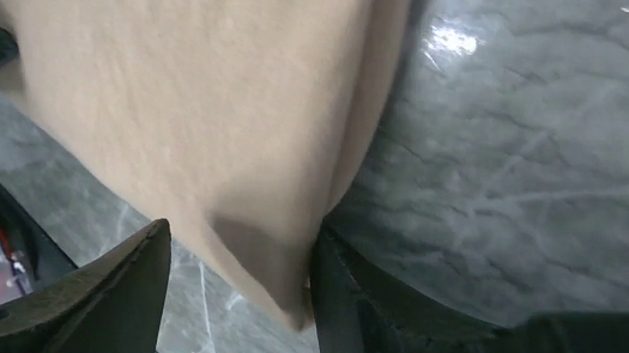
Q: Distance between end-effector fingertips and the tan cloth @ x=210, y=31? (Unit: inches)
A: 2.4 inches.
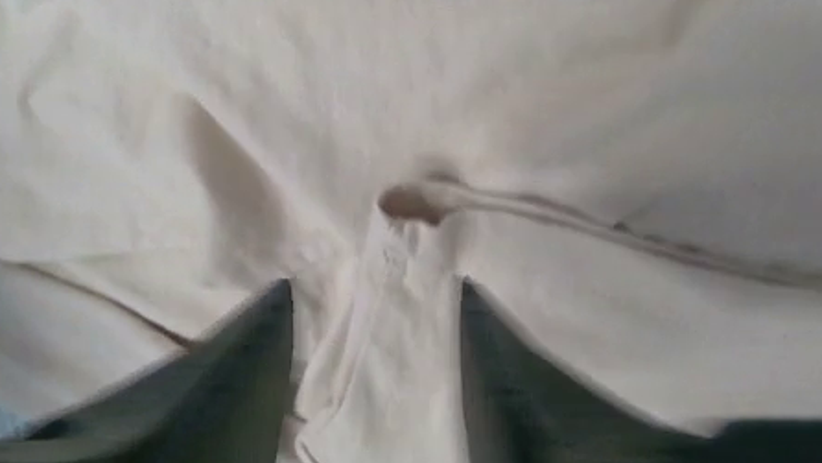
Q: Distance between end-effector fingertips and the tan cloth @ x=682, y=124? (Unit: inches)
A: 3.1 inches.
